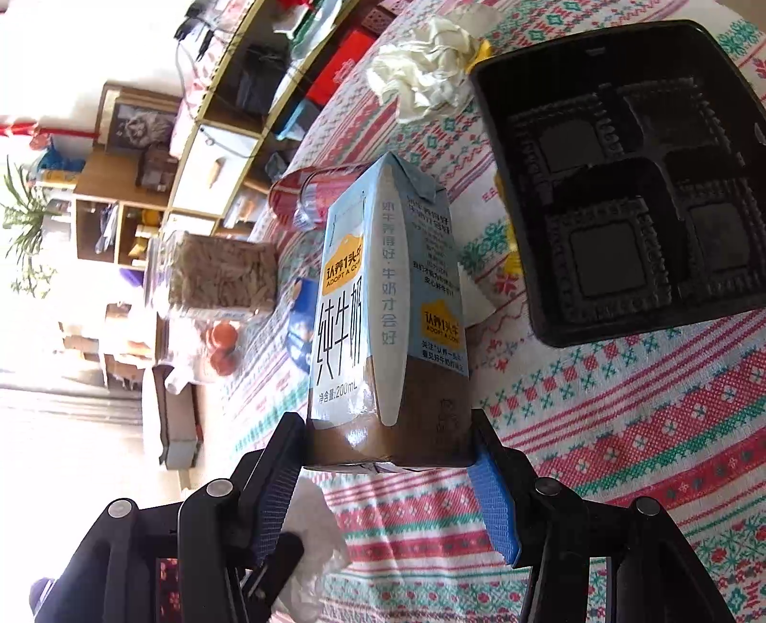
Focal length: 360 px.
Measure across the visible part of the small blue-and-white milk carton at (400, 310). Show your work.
Physical size ≈ 4.4 cm
Edge pixels: (315, 314), (462, 308)
Size in the image = √((462 - 315)² + (314 - 308)²) = 147 px
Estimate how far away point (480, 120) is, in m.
0.190
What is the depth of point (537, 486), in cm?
6.4
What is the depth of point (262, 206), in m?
1.268
